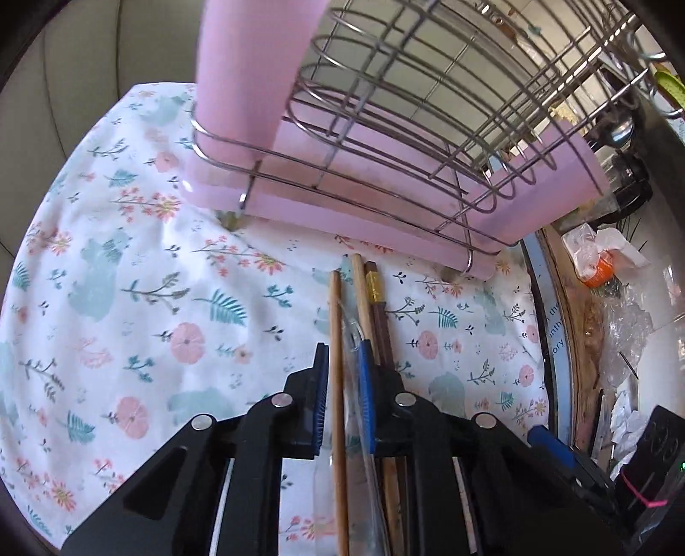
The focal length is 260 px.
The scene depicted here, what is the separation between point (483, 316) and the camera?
22.6 centimetres

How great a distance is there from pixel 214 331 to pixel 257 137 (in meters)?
0.109

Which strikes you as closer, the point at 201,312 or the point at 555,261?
the point at 201,312

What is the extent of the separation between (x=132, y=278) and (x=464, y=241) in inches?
9.47

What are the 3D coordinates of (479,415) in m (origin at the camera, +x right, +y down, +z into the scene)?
(0.043, 0.043, 0.068)

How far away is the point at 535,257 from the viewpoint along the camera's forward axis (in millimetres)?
356

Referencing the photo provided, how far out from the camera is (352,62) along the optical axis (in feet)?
2.058

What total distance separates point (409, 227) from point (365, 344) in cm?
9.5

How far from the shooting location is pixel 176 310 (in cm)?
12.7

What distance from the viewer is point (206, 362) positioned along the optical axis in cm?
12.4

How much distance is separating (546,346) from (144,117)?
589mm

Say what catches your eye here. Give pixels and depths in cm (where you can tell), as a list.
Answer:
- flowery cloth [141, 300]: 12.0 cm
- tall pink cup [253, 64]: 7.9 cm
- pink drying rack [428, 205]
- pale wooden chopstick [336, 334]: 15.6 cm

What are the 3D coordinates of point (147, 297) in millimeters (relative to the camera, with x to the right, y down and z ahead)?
(-113, 9, 122)

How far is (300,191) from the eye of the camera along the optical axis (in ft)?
0.496

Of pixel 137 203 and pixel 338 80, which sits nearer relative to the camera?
pixel 137 203

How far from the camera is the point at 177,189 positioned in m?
0.152

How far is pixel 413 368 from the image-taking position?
0.574 feet

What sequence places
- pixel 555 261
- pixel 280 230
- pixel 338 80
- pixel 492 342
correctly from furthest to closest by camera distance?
pixel 338 80
pixel 555 261
pixel 492 342
pixel 280 230
